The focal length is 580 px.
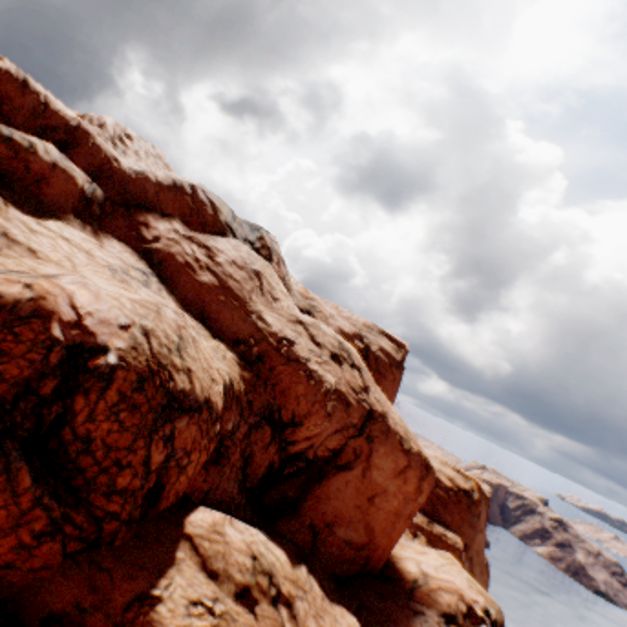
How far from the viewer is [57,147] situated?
2863cm

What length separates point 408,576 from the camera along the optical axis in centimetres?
3778

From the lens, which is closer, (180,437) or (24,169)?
(180,437)

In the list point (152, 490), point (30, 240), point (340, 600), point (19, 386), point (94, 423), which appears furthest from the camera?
point (340, 600)

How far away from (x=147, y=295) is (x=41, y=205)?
24.5 feet

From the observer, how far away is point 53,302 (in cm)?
1769

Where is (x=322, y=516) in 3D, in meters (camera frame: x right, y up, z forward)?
(0.22, -11.27, 34.17)

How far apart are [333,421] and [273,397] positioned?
12.4 ft

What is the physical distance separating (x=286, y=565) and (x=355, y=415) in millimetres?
10623

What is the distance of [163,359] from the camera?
20275 mm

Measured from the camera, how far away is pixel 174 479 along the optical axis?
21436 millimetres

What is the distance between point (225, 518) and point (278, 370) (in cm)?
883

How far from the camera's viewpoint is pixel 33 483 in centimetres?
1630

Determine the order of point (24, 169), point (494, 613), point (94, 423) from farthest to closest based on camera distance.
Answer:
1. point (494, 613)
2. point (24, 169)
3. point (94, 423)

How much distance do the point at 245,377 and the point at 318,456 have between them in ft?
20.7

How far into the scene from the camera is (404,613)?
34.1 m

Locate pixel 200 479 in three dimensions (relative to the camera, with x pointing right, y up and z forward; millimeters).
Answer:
(-4925, -6941, 24732)

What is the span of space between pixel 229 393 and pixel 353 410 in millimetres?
8812

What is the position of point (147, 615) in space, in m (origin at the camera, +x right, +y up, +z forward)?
(-5.24, -9.23, 18.13)

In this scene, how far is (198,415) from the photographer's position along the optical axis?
21927 millimetres

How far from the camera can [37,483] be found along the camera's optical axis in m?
16.4

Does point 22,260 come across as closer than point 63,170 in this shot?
Yes
